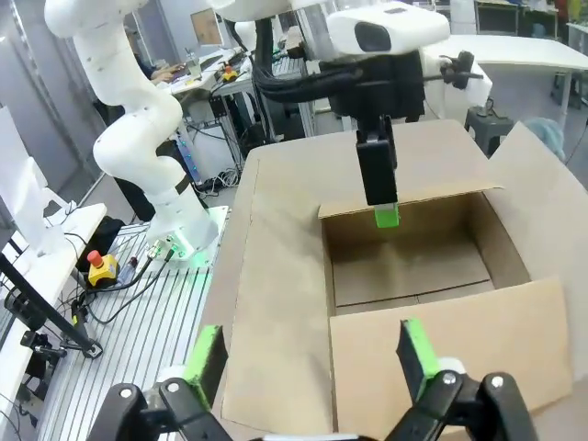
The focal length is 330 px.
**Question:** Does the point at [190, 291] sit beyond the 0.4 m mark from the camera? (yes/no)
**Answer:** yes

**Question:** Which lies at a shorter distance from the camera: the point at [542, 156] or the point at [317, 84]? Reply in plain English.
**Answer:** Of the point at [542, 156] and the point at [317, 84], the lower depth value goes to the point at [317, 84].

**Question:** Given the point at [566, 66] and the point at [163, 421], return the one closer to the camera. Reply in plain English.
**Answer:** Comparing the point at [566, 66] and the point at [163, 421], the smaller distance from the camera belongs to the point at [163, 421].

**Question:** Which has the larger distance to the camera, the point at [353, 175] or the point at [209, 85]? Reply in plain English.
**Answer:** Looking at the point at [353, 175] and the point at [209, 85], the one further back is the point at [209, 85].

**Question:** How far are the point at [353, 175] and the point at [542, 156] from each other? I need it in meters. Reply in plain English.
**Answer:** The segment joining the point at [353, 175] and the point at [542, 156] has a length of 0.427 m.

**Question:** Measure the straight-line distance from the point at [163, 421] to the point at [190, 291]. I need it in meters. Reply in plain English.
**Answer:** A string stretched from the point at [163, 421] to the point at [190, 291] would measure 0.700 m.

